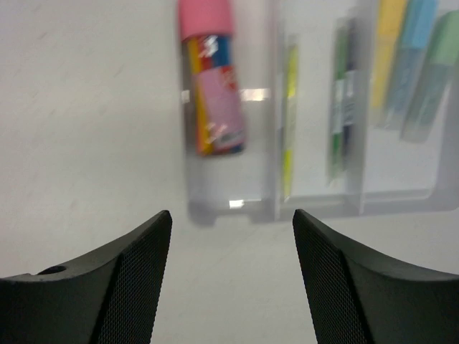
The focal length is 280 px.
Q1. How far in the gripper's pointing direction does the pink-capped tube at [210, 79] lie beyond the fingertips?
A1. Looks like 4.4 inches.

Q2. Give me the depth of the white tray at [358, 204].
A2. The depth is 11.5 inches.

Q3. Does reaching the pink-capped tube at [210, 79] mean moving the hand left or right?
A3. Looks like left.

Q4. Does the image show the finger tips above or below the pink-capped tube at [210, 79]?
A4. The finger tips appear below the pink-capped tube at [210, 79] in the image.

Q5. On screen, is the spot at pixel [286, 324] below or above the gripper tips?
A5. The spot at pixel [286, 324] appears below the gripper tips in the image.

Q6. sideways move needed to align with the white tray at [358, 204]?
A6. Looks like 5.1 inches right.

